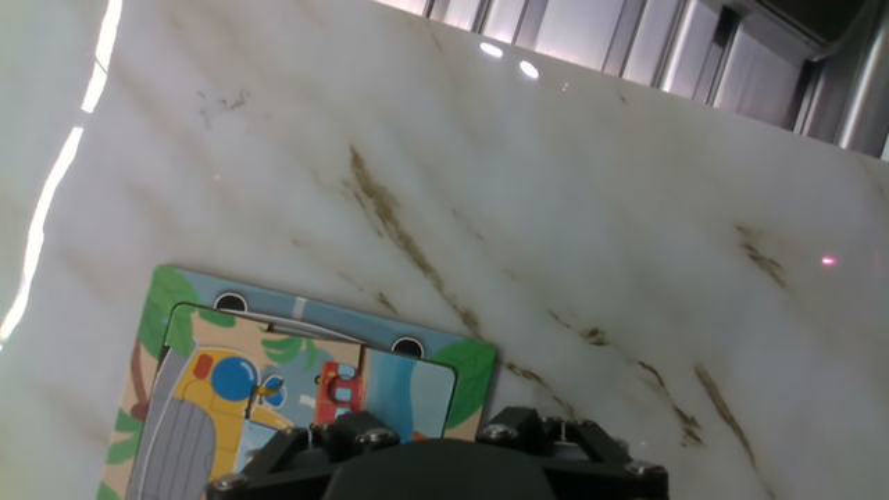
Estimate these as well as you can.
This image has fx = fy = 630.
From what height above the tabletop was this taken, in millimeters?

267 mm

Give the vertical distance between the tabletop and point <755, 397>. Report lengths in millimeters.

0 mm

